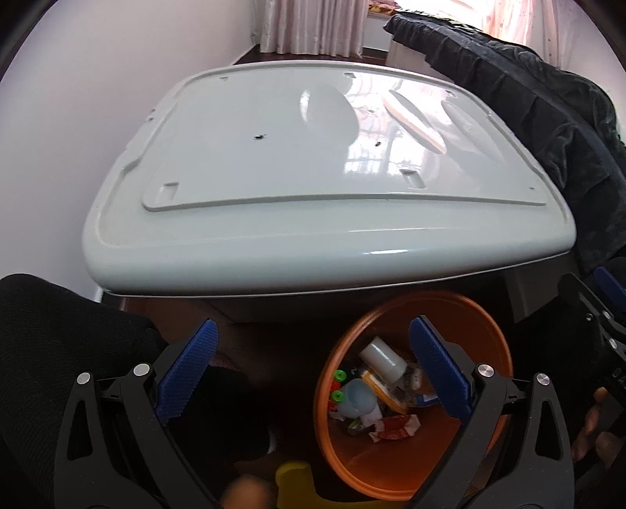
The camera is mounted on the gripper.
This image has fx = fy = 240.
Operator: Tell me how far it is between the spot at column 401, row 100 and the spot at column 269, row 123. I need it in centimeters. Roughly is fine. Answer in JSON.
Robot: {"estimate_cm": 22}
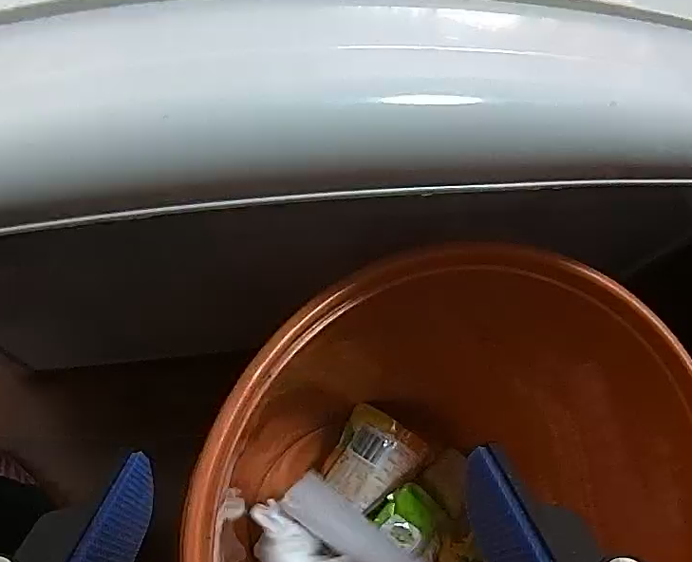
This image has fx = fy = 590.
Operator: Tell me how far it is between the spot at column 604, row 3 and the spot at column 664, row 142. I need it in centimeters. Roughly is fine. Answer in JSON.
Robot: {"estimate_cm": 7}
